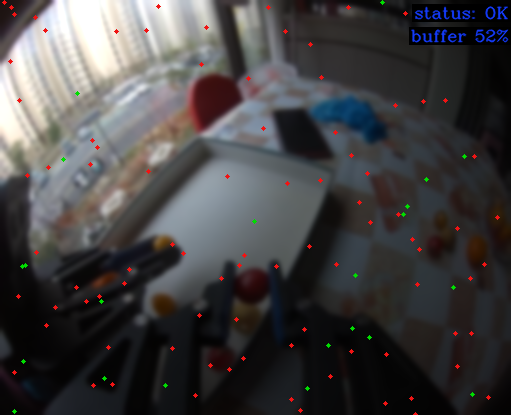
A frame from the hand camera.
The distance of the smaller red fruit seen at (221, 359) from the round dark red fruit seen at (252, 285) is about 0.077m.
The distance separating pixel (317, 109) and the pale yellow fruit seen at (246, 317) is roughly 0.380m.
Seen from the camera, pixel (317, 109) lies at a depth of 0.335m.
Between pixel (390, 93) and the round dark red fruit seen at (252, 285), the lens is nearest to the round dark red fruit seen at (252, 285).
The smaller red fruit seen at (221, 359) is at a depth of 0.123m.
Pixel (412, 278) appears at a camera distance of 0.147m.
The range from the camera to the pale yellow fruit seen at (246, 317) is 0.138m.
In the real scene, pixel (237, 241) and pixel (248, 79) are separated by 1.276m, point to point.
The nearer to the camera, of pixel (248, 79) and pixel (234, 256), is pixel (234, 256).
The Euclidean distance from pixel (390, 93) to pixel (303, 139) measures 1.443m.
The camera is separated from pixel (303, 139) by 0.286m.
